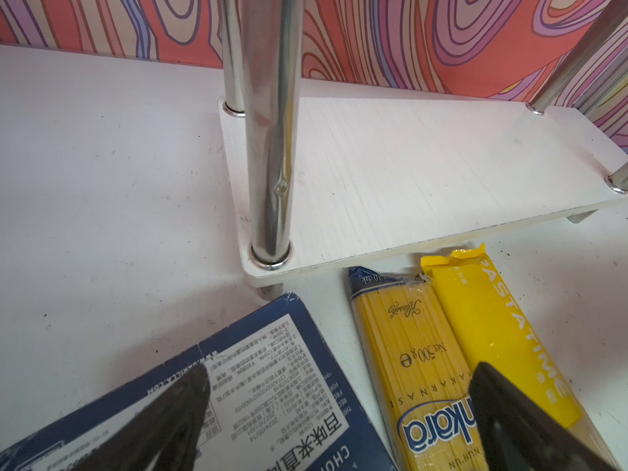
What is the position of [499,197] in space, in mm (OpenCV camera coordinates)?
(202, -39, 268)

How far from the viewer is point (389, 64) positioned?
49.2 cm

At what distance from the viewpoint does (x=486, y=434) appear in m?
0.079

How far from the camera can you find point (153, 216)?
26.6cm

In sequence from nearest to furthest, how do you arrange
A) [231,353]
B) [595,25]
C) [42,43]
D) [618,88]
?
[231,353] < [595,25] < [42,43] < [618,88]

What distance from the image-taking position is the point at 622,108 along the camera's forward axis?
1.907 feet

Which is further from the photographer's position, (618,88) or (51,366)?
(618,88)

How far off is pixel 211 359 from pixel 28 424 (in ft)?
0.447

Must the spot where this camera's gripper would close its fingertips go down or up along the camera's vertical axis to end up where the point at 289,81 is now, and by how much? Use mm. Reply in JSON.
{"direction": "up", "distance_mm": 105}

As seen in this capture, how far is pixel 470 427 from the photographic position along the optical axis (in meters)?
0.190

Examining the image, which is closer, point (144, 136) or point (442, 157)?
point (442, 157)

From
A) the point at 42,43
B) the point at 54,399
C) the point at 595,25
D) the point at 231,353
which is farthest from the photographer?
the point at 42,43

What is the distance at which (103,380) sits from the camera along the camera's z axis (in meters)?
0.196

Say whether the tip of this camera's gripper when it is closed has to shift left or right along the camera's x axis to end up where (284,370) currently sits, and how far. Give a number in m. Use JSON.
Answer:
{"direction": "left", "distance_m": 0.024}

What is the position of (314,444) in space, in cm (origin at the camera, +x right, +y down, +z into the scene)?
(0.1, 9.7, 13.2)

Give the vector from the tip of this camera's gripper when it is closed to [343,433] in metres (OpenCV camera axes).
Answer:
(0.007, 0.047, 0.041)

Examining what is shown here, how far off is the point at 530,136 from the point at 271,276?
0.418 metres

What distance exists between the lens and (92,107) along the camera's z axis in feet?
1.091

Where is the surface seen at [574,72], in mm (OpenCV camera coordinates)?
(372, -219, 340)

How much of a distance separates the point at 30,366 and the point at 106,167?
0.578 feet

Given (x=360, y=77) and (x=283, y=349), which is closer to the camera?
(x=283, y=349)

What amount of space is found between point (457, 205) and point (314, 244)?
0.154 metres

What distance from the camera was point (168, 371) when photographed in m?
0.138

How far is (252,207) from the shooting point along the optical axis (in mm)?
154

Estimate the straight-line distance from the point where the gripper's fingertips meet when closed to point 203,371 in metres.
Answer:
0.048

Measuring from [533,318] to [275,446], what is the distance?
302 millimetres

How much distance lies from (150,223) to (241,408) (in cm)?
19.5
